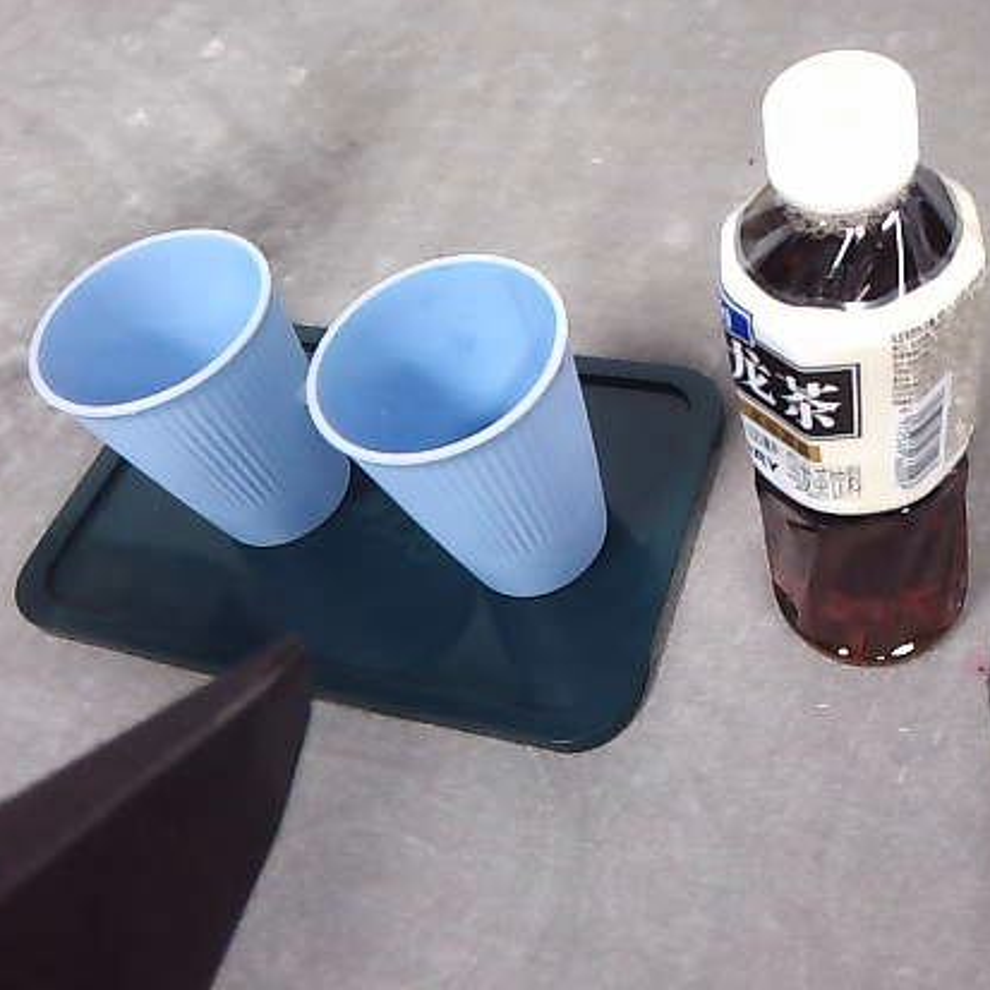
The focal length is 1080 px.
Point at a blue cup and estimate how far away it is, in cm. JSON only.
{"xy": [168, 353], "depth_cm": 40.1}
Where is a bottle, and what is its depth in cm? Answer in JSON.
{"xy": [852, 257], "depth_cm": 22.7}
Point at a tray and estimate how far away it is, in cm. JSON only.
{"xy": [403, 636], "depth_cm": 39.4}
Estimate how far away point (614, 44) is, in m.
0.60
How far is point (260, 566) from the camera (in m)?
0.42
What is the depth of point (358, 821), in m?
0.36
